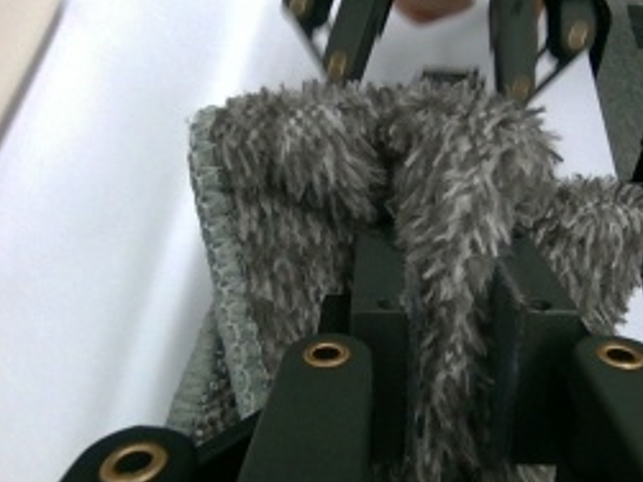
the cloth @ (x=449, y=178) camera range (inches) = 3.1
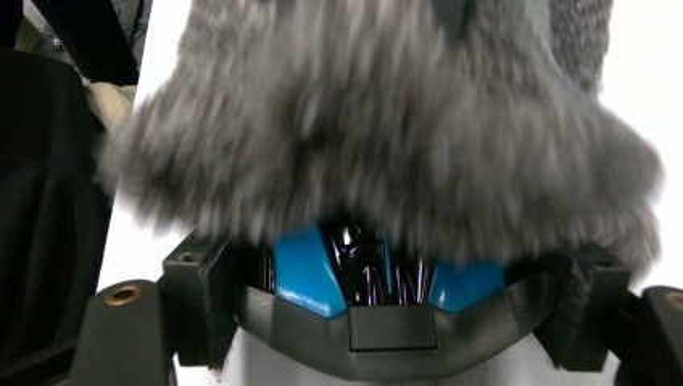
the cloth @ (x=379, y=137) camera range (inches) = 2.2
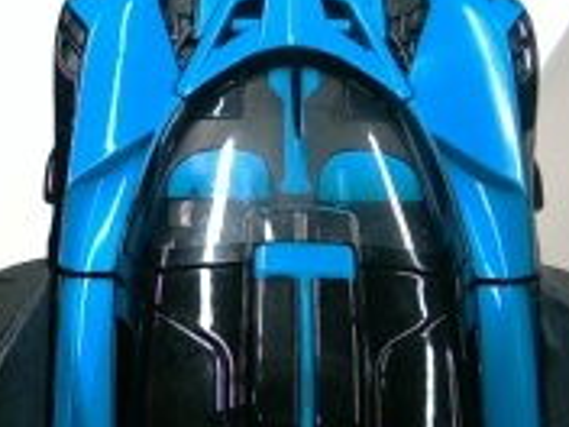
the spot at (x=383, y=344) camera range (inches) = 3.1
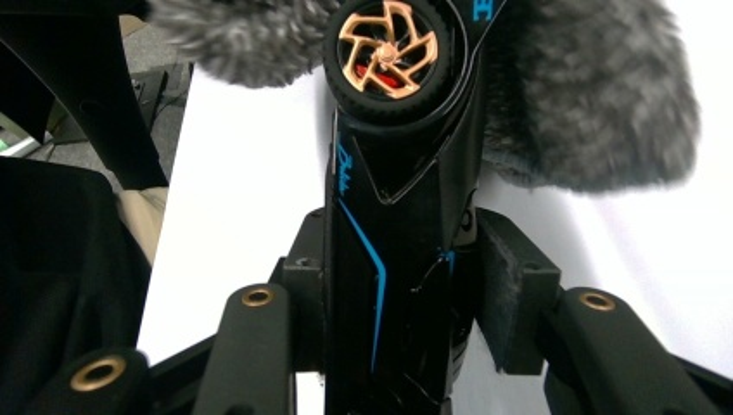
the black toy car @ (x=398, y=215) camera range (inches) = 2.7
